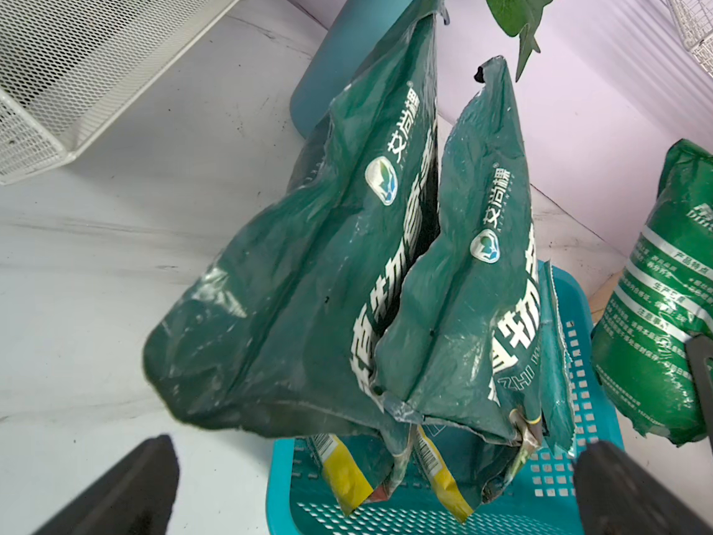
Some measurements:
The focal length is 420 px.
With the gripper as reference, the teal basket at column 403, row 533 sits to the right.
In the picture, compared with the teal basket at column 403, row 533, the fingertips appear higher.
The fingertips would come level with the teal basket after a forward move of 102 mm.
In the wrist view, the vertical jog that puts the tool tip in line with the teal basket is 213 mm down.
